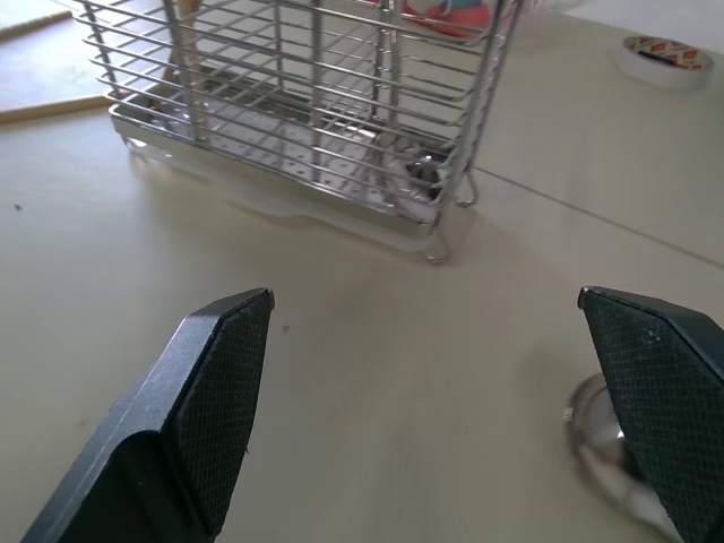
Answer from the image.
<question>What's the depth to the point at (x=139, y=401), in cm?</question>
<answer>From where the picture was taken, the point at (x=139, y=401) is about 6.0 cm away.</answer>
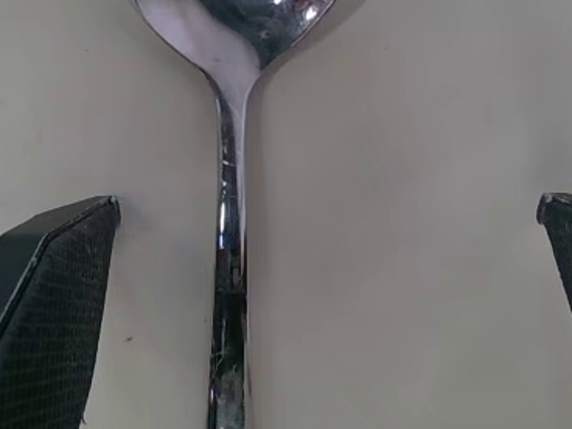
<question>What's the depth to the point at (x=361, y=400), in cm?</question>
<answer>From where the picture was taken, the point at (x=361, y=400) is about 10.7 cm away.</answer>
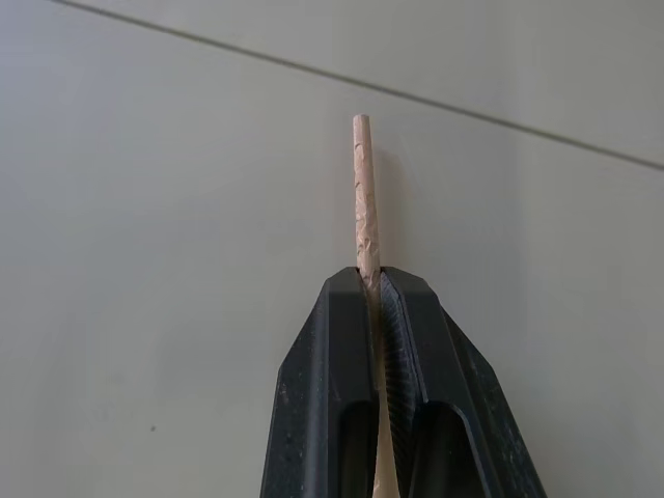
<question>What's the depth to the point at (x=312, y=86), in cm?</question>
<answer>From where the picture was taken, the point at (x=312, y=86) is about 13.1 cm away.</answer>
